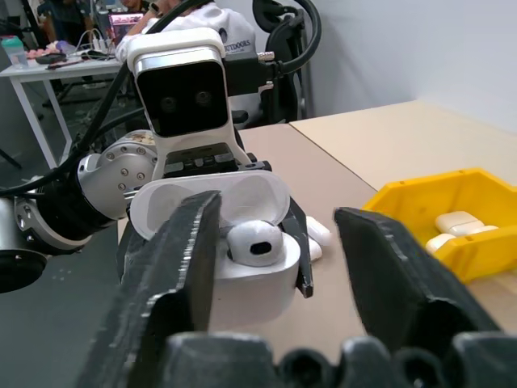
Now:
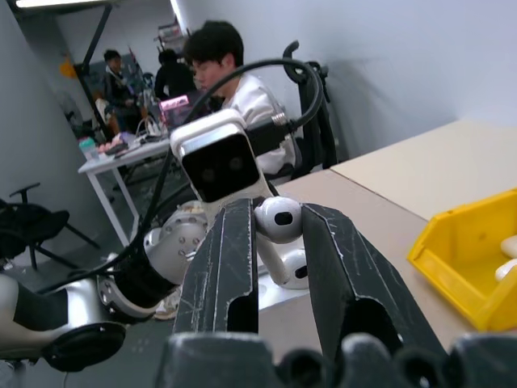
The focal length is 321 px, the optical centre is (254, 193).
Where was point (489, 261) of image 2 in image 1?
[423, 233]
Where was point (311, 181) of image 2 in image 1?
[269, 133]
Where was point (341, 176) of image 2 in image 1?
[299, 133]
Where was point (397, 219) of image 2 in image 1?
[346, 183]
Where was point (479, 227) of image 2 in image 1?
[422, 201]
